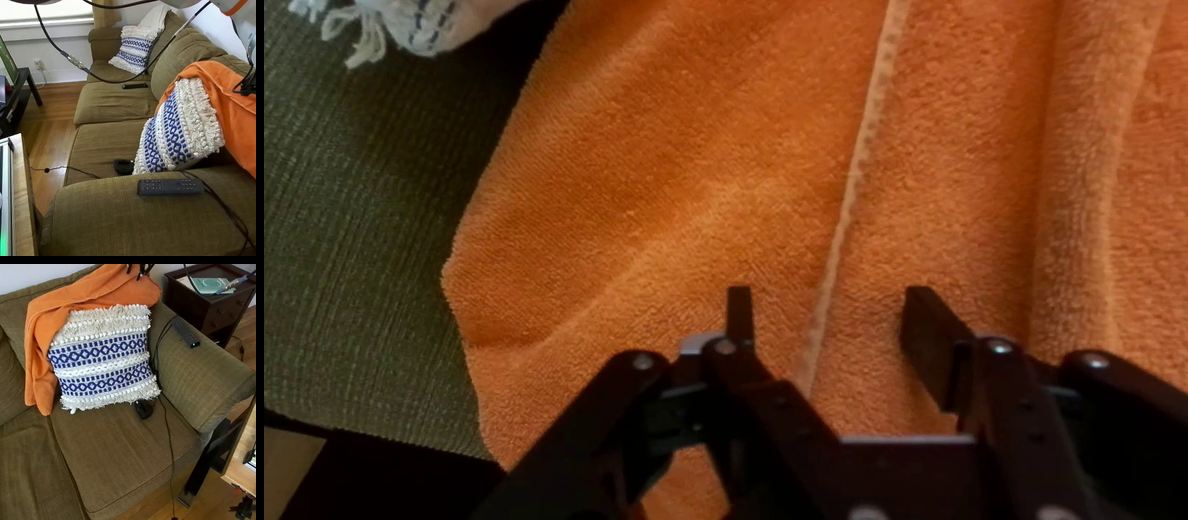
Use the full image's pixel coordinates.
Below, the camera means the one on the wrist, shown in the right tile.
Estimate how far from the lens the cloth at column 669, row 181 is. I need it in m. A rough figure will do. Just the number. 0.21
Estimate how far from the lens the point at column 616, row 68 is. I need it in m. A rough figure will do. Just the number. 0.20
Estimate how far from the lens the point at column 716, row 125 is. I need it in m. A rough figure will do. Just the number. 0.21
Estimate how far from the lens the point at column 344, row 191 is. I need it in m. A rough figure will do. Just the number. 0.23
